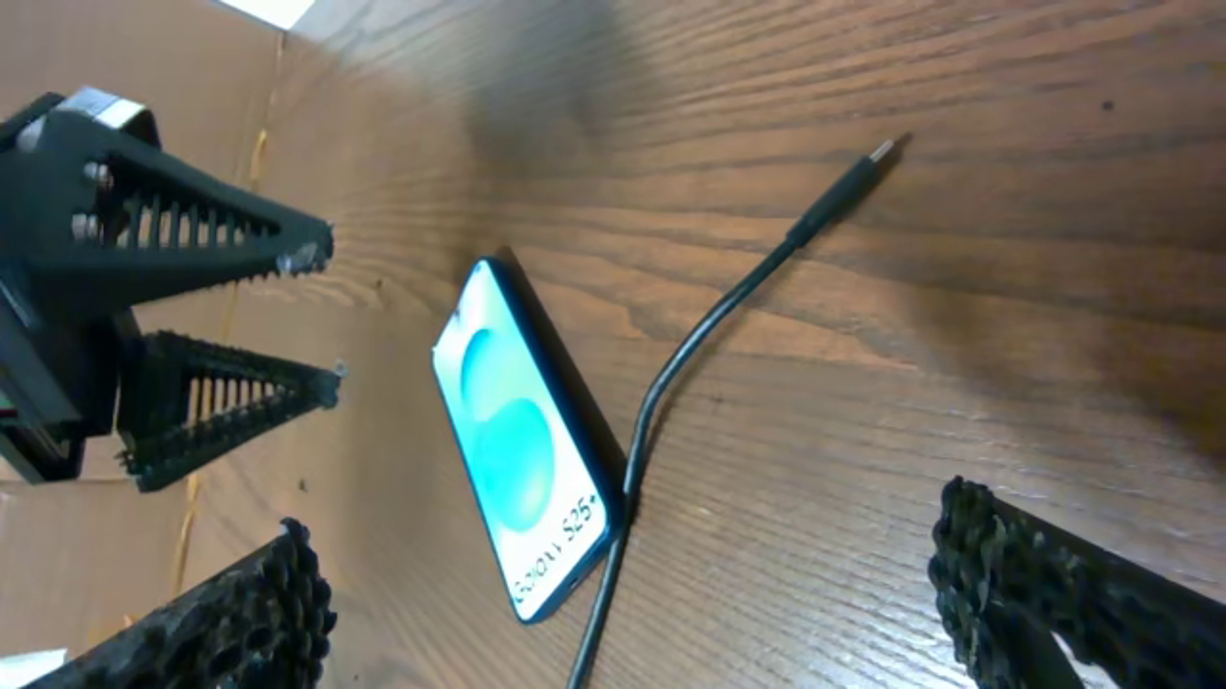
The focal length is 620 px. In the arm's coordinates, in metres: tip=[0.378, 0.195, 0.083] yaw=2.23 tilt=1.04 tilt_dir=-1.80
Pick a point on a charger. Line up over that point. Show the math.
Charger: pixel (675, 360)
Spot straight below the gripper: (881, 559)
Error right in the picture ≈ -0.058 m
Error up in the picture ≈ 0.061 m
Picture right, in the arm's axes = (cos(yaw), sin(yaw)) = (cos(2.23), sin(2.23)) = (-0.612, 0.790)
Picture up, in the arm's axes = (-sin(yaw), cos(yaw)) = (-0.790, -0.612)
Move = error right × picture right + error up × picture up = -0.058 × (-0.612, 0.790) + 0.061 × (-0.790, -0.612) = (-0.013, -0.083) m
New position = tip + move = (0.378, 0.195) + (-0.013, -0.083) = (0.365, 0.112) m
Distance to move = √((-0.013)² + (-0.083)²) = 0.084 m
Lined up to begin with (within 0.02 m)? 0.084 ≥ 0.02, so no
